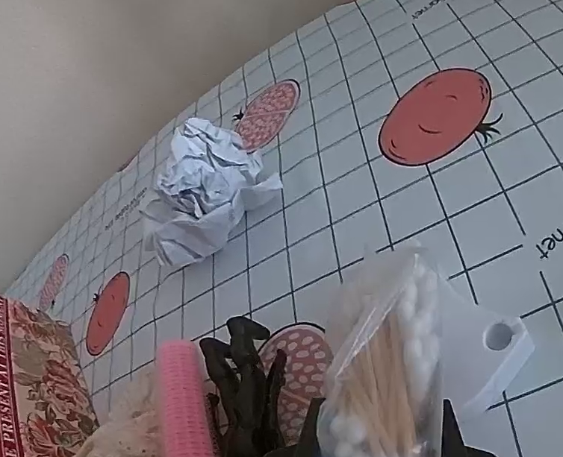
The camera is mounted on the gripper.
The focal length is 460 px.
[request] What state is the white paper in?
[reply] Crumpled into a ball
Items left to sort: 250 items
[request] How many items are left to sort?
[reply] There are 250 items left to sort.
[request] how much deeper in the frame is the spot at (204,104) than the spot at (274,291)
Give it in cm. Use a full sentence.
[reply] The camera's distance to the spot at (204,104) is greater than its distance to the spot at (274,291) by 17.6cm.
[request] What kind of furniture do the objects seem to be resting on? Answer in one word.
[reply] Table
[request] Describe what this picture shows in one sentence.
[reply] A crumpled piece of white paper, a clear bag of cotton swabs, a pink cylinder, a dark object and a floral-patterned item sit on a white surface with a grid and red fruit pattern.
